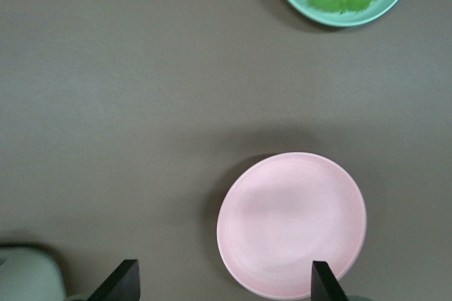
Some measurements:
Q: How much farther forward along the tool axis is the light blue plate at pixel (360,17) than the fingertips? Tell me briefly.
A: 9 inches along the approach axis.
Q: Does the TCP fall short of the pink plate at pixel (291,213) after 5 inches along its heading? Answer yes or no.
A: Yes.
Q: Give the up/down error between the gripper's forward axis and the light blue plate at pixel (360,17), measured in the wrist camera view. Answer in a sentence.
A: Nudge it 9 inches up.
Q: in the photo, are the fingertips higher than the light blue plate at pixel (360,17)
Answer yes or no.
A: No.
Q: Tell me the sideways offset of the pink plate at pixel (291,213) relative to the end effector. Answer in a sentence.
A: I'd say 3 inches right.
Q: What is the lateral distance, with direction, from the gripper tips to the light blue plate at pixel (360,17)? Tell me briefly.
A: Should be 6 inches right.
